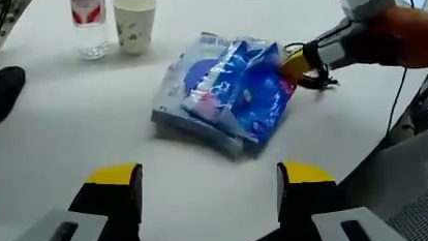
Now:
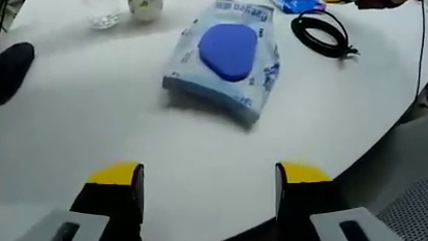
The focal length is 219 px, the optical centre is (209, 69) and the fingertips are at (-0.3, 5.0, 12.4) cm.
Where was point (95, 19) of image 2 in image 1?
[85, 49]
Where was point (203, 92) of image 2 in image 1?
[190, 126]
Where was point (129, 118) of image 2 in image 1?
[119, 148]
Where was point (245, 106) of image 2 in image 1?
[229, 139]
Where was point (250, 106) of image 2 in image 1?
[235, 139]
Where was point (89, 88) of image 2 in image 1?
[80, 117]
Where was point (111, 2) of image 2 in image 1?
[101, 33]
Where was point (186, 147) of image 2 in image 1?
[175, 177]
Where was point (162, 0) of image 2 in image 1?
[150, 34]
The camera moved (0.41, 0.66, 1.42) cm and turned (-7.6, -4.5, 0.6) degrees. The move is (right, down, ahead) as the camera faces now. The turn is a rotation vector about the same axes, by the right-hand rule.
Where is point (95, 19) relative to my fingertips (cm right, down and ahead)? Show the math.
Match in image 1: (85, 49)
Lens distortion: too large to triangulate
Depth ≈ 28.6 cm
Right of the camera ≈ -16.9 cm
Down from the camera ≈ -7.4 cm
From the fingertips = (right, down, depth) − fingertips = (-16.9, -7.4, 28.6) − (-0.3, 5.0, 12.4) = (-16.6, -12.4, 16.2) cm
Would the fingertips close on that exact spot? no
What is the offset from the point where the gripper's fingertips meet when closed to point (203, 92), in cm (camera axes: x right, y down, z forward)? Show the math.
Match in image 1: (190, 126)
Lens distortion: small
Without the rotation = (190, 126) rotated by (7.6, 4.5, -0.6) degrees = (208, 96)
Disparity in x = 208 − 203 = 5 px, too small to triangulate
Depth ≈ 21.6 cm
Right of the camera = (x − centre x) × depth / focal length = (203 − 209) × 21.6 / 219 = -0.6 cm
Down from the camera = (y − centre y) × depth / focal length = (92 − 69) × 21.6 / 219 = 2.3 cm
From the fingertips = (right, down, depth) − fingertips = (-0.6, 2.3, 21.6) − (-0.3, 5.0, 12.4) = (-0.3, -2.7, 9.2) cm
Would the fingertips close on that exact spot? no
